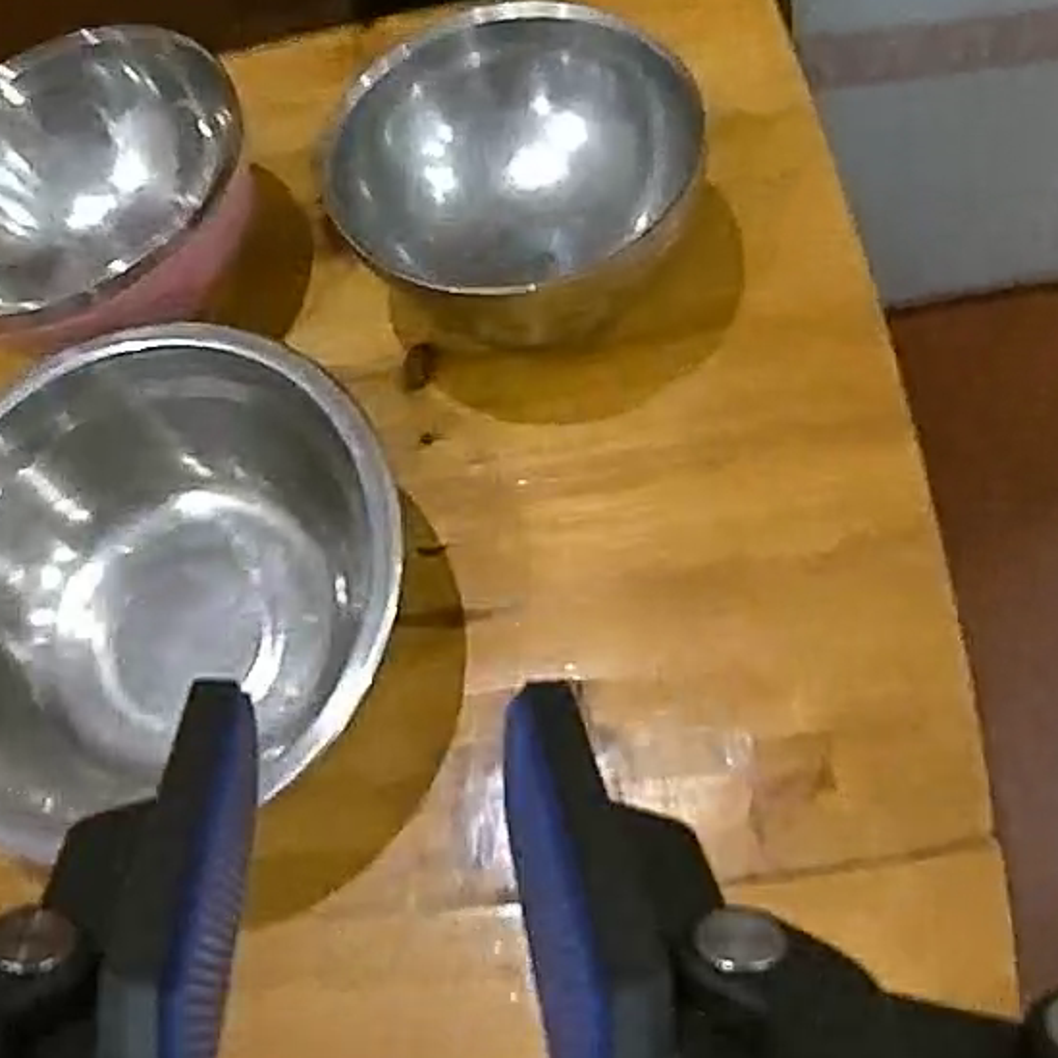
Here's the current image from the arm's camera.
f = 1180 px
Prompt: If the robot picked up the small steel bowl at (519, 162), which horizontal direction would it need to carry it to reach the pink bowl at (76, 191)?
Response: Left

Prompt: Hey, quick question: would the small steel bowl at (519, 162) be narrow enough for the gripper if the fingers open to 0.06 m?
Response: Nope

